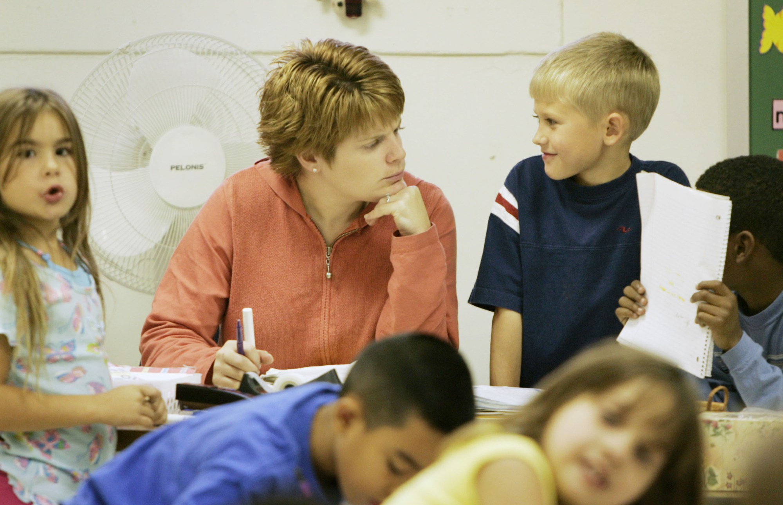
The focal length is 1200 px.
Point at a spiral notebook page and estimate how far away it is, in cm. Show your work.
Pixel: (678, 269)
Opposite edges: (673, 361), (681, 184)
Size in the image = sqrt((681 - 673)^2 + (361 - 184)^2) = 177 px
Real size ≈ 23.2 cm
Distance = focal length * real size / size in the image = 1200 * 23.2 / 177 = 157.3 cm
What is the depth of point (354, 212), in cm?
177.5
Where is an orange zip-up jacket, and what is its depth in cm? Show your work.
Pixel: (294, 278)
Opposite edges: (156, 293), (454, 267)
Size in the image = sqrt((454 - 156)^2 + (293 - 267)^2) = 299 px
Real size ≈ 42.8 cm
Distance = focal length * real size / size in the image = 1200 * 42.8 / 299 = 171.8 cm
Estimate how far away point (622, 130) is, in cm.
170.8
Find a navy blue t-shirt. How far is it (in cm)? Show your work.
Pixel: (562, 257)
Opposite edges: (520, 384), (631, 156)
Size in the image = sqrt((631 - 520)^2 + (384 - 156)^2) = 254 px
Real size ≈ 36.5 cm
Distance = focal length * real size / size in the image = 1200 * 36.5 / 254 = 172.4 cm
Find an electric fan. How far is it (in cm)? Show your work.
Pixel: (163, 145)
Opposite edges: (111, 278), (202, 34)
Size in the image = sqrt((202 - 111)^2 + (278 - 34)^2) = 260 px
Real size ≈ 43.2 cm
Distance = focal length * real size / size in the image = 1200 * 43.2 / 260 = 199.4 cm
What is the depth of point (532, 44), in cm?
235.7
